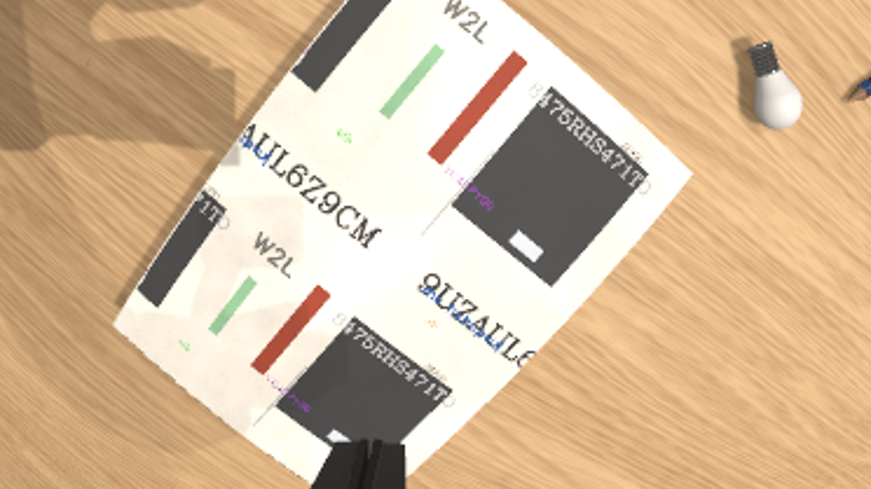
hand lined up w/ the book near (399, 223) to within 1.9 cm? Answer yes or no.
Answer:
Yes
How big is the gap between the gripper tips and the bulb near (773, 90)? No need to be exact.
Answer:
Around 24 cm
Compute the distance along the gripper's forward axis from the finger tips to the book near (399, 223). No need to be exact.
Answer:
Around 17 cm
